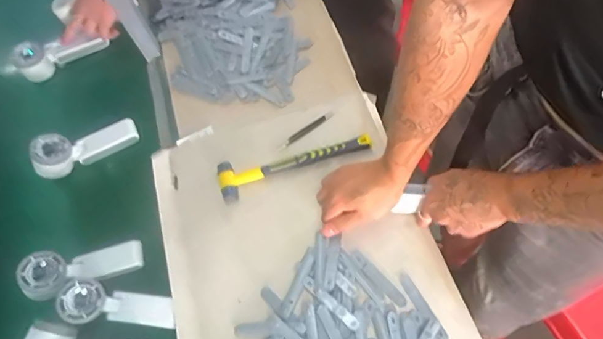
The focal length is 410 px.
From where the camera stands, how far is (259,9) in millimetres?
787

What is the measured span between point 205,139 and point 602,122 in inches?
20.95

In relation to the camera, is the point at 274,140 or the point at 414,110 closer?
the point at 414,110

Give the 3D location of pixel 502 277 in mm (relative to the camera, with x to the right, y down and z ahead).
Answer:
(323, 174, 651)

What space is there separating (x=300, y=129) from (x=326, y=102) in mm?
68

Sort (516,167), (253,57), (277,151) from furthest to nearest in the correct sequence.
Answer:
(253,57)
(277,151)
(516,167)

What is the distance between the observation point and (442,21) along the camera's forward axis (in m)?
0.359

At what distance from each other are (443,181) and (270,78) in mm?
346

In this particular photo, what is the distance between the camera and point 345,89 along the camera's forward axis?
2.301ft

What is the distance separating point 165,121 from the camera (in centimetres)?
77.2

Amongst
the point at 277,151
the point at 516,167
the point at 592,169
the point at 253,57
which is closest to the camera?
the point at 592,169

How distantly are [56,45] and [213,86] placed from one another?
0.329 meters

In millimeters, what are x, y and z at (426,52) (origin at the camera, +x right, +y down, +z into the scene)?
(119, -111, 384)

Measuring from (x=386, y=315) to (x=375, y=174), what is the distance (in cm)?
19.0

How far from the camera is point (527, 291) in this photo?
621mm

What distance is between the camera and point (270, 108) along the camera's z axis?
27.77 inches

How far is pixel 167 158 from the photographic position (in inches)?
26.80

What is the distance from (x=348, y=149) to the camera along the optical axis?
642 mm

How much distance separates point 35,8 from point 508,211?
124.5 centimetres

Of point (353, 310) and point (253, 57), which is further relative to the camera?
point (253, 57)

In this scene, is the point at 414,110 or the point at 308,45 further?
the point at 308,45

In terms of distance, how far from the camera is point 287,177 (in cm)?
63.8

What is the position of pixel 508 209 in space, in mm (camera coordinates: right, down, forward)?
(242, 47, 473)
